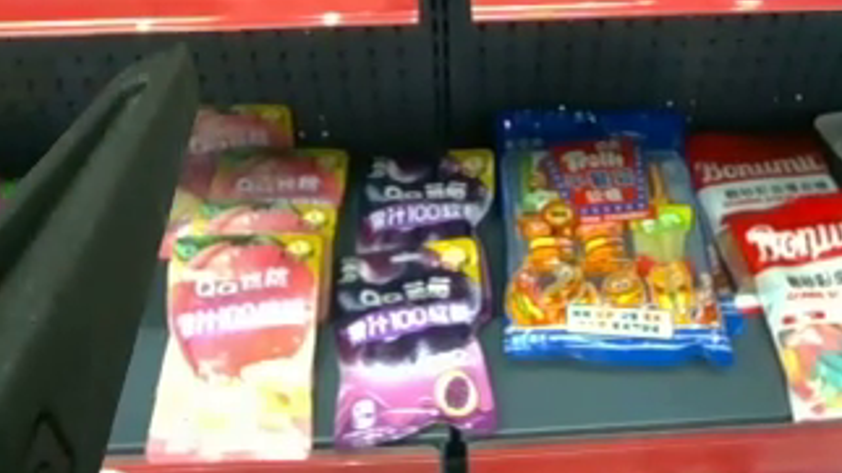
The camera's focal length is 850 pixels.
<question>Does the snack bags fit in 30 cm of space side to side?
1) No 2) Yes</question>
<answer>2</answer>
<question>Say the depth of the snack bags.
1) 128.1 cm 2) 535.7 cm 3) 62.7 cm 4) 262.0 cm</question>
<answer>3</answer>
